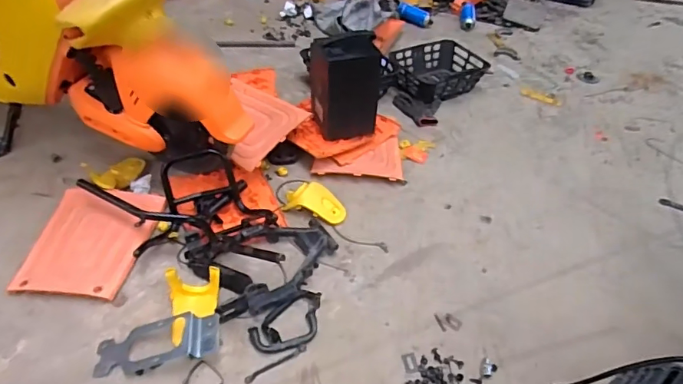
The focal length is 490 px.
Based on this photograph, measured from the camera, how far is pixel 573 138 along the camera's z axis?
1.630 metres

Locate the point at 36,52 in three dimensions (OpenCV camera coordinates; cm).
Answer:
(-81.3, -37.1, 129.4)

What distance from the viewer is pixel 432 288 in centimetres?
115.7

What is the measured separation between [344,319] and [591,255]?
663mm

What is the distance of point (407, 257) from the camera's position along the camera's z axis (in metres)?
1.226

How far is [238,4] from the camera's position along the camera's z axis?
2.319m

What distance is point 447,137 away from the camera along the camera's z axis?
1.611m

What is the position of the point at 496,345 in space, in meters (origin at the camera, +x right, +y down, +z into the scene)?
(0.338, 0.336, 1.060)

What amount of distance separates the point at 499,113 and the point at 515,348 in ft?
3.078

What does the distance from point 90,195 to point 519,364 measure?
1119mm

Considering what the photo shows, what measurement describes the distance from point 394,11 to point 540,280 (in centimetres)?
146.6

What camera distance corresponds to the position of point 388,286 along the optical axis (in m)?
1.157

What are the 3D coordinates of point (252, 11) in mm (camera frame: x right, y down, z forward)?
(-417, -847, 2287)

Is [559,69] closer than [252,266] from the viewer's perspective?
No

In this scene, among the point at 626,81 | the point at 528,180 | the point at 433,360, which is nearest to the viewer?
the point at 433,360

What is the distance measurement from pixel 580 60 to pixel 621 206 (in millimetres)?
885

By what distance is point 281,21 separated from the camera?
2220 mm

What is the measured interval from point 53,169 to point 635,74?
2164 millimetres

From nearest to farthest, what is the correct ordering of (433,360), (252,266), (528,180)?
(433,360) < (252,266) < (528,180)

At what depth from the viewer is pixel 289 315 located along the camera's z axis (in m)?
1.064

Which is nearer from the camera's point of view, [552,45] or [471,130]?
[471,130]

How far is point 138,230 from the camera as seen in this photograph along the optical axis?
120.8 cm

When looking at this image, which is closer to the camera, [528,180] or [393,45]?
[528,180]
